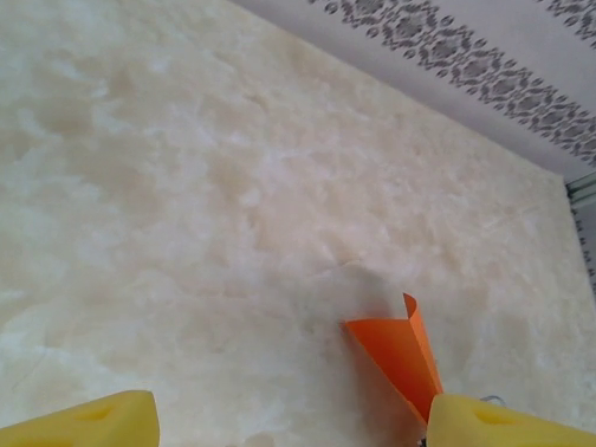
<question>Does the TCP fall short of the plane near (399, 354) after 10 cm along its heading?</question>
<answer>Yes.</answer>
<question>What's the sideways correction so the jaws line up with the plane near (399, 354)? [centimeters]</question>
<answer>8.4 right</answer>
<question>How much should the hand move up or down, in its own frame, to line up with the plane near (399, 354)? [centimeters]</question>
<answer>16.8 down</answer>
